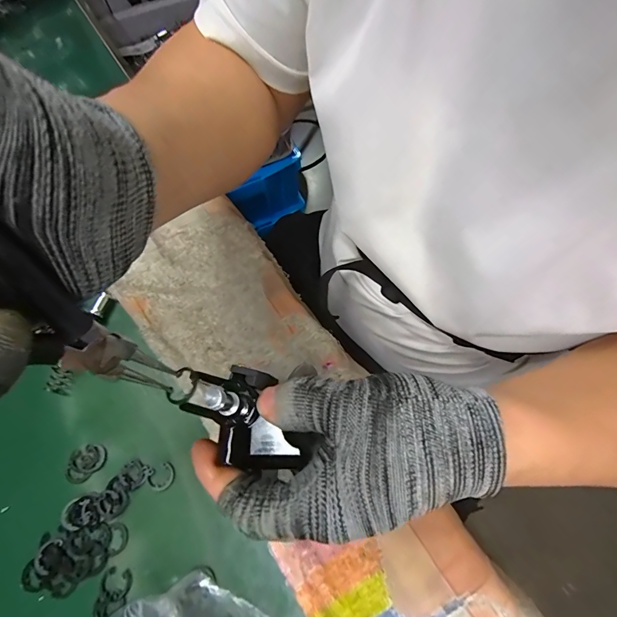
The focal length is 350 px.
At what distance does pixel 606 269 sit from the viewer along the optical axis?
0.183 metres

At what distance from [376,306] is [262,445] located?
16.8cm

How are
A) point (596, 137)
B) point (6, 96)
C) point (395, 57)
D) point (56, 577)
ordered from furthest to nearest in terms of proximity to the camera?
point (56, 577)
point (395, 57)
point (596, 137)
point (6, 96)

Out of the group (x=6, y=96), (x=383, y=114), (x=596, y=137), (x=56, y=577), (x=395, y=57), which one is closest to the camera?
(x=6, y=96)

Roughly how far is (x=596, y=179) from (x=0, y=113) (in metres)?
0.215

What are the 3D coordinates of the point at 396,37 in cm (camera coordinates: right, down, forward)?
(4.5, -13.8, 18.0)

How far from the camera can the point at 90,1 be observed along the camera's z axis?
71.8cm

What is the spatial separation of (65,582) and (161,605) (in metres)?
0.071

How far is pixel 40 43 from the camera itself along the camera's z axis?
565 millimetres

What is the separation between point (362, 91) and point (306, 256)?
32.7 cm

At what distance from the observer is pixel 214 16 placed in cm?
24.1

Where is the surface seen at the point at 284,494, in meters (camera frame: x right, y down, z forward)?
(-0.011, 0.085, 0.161)

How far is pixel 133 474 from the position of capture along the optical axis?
0.834 ft

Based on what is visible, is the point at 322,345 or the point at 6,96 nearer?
the point at 6,96

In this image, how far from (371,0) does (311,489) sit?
242 millimetres

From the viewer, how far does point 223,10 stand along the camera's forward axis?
23.8 centimetres

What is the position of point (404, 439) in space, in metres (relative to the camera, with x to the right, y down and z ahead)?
(0.041, 0.056, 0.150)

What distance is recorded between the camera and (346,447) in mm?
156

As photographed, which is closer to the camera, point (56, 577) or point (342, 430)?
point (342, 430)

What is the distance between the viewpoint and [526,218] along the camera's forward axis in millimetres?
181

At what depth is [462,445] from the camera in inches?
5.99

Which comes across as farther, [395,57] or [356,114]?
[356,114]

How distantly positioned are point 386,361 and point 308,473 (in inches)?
8.83
